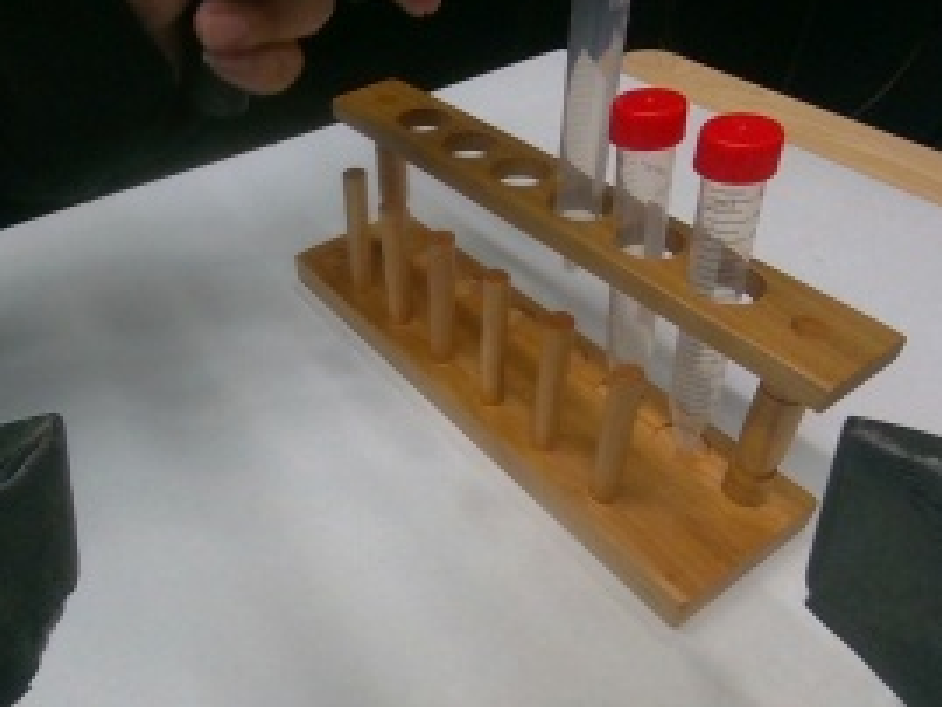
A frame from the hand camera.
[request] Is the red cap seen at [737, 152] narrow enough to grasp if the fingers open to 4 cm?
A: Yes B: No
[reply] A
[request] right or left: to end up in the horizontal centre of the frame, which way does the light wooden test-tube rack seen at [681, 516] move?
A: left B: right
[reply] A
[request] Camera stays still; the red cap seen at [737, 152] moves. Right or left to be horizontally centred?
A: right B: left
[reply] B
